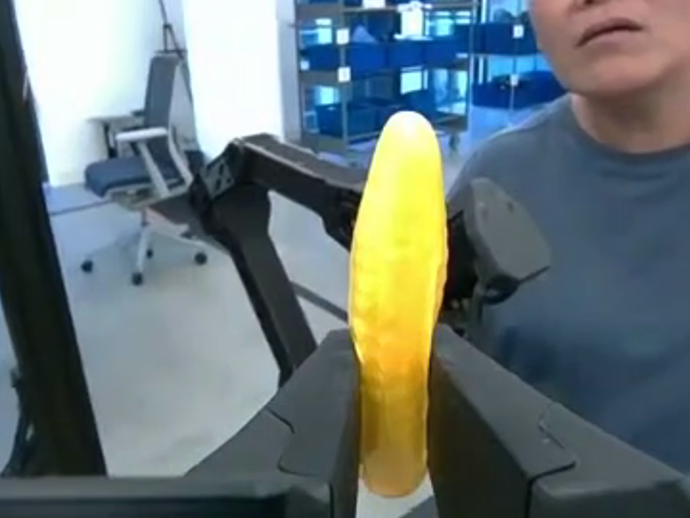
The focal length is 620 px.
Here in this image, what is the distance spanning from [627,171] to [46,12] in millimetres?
4188

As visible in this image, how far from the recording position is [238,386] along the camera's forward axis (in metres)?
2.257

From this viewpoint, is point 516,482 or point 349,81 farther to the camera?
point 349,81

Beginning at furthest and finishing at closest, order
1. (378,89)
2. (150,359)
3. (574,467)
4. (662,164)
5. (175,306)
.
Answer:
(378,89)
(175,306)
(150,359)
(662,164)
(574,467)

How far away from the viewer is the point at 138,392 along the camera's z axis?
2.246 metres

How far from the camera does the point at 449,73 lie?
4.793m

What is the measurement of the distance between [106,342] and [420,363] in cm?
270.1

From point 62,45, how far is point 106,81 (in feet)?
1.141

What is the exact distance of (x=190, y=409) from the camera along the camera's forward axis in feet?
7.027

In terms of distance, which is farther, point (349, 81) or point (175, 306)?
point (349, 81)

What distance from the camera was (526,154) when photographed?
2.189 feet

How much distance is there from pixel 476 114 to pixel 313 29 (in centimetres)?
140.7

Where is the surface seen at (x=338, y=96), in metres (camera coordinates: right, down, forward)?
(-0.053, -1.182, 4.510)

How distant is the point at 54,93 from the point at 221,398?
2.843 meters

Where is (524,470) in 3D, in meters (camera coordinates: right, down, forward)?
(0.017, 0.021, 0.061)

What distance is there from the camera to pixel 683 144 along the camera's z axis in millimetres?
574

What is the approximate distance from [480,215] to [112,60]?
4274 millimetres

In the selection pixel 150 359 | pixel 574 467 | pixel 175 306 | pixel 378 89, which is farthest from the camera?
pixel 378 89

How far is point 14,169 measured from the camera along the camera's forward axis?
0.381m

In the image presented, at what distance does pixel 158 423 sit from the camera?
2079 millimetres

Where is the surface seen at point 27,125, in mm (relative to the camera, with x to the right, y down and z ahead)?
(-199, -84, 381)

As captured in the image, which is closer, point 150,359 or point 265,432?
point 265,432

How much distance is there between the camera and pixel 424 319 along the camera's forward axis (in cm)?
8.9
